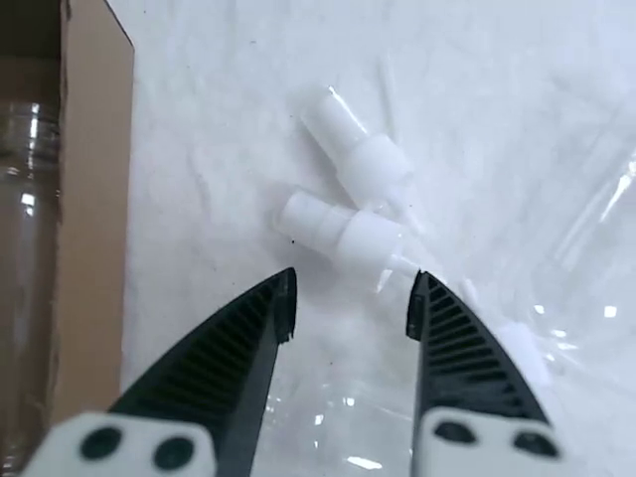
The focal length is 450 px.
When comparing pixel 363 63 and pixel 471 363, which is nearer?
pixel 471 363

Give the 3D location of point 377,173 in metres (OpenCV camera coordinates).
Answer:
(0.018, -0.023, 0.158)

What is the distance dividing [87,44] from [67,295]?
0.070m

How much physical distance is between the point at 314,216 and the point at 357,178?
0.021m

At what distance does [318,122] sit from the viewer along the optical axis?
0.173 metres

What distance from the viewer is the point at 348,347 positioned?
6.49 inches

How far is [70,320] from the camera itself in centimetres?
11.4

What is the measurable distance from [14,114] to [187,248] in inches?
3.19

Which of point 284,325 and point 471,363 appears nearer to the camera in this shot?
point 471,363

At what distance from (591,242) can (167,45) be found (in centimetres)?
18.4

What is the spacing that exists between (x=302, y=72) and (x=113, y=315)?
0.115 metres

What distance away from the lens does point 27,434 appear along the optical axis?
0.484 ft

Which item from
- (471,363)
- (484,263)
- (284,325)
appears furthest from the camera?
(484,263)

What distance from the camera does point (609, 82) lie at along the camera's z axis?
0.622 feet

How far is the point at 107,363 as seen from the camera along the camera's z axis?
0.466 feet

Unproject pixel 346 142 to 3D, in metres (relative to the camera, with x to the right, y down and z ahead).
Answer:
(0.007, -0.035, 0.164)

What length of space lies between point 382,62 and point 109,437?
16.3 cm

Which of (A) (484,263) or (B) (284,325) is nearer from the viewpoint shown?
(B) (284,325)

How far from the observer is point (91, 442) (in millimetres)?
73

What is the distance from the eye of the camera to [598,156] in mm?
183

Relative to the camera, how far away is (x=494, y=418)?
0.270ft

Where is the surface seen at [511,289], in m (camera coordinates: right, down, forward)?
(0.070, 0.019, 0.171)

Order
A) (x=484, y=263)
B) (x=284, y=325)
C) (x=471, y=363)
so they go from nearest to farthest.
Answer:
(x=471, y=363)
(x=284, y=325)
(x=484, y=263)
